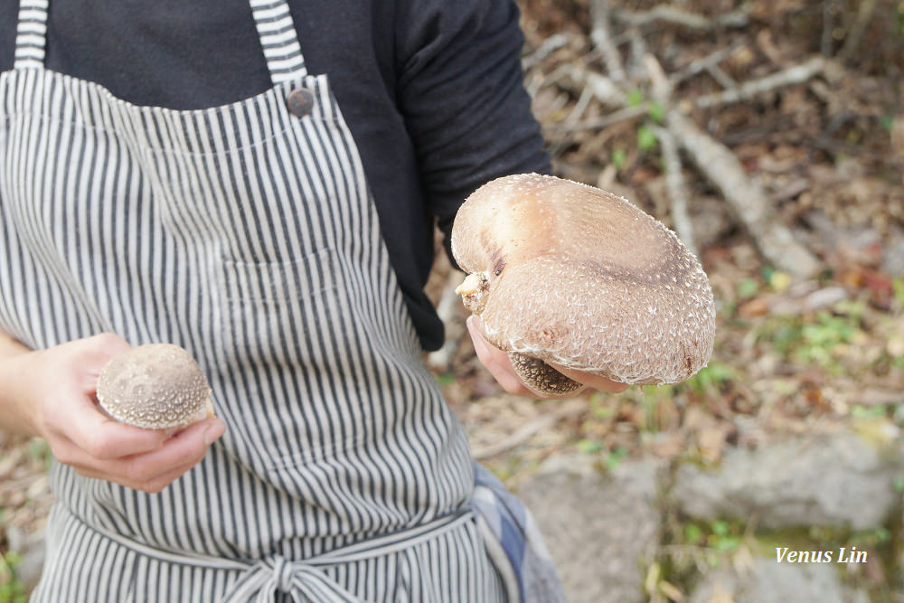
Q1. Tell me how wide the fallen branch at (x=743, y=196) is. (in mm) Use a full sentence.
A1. The true width of the fallen branch at (x=743, y=196) is 64 millimetres.

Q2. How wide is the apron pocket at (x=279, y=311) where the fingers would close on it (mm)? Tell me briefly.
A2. For the apron pocket at (x=279, y=311), the width is 99 millimetres.

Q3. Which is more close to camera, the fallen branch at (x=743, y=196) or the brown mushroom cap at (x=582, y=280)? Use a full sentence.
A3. Checking the fallen branch at (x=743, y=196) against the brown mushroom cap at (x=582, y=280), the one with less depth is the brown mushroom cap.

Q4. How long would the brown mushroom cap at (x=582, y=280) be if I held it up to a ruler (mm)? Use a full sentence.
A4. Measured along its longest side, the brown mushroom cap at (x=582, y=280) is about 173 millimetres.

